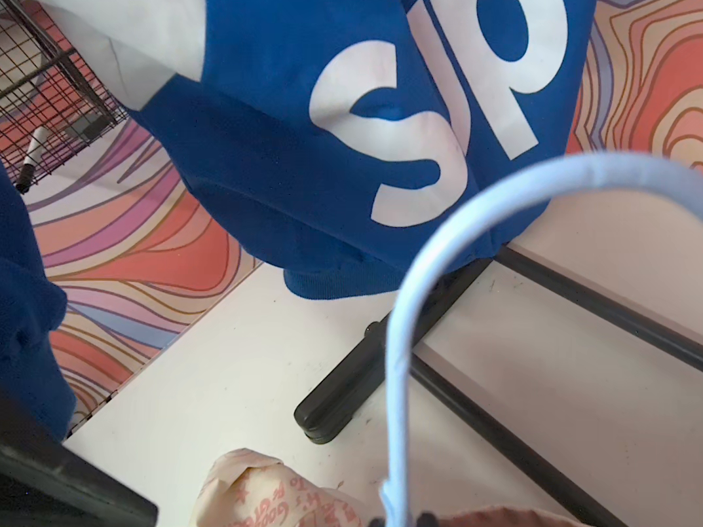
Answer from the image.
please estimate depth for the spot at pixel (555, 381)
395 mm
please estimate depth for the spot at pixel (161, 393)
586 mm
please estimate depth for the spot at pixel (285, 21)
200 mm
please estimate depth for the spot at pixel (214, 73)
201 mm
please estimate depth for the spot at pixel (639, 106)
491 mm
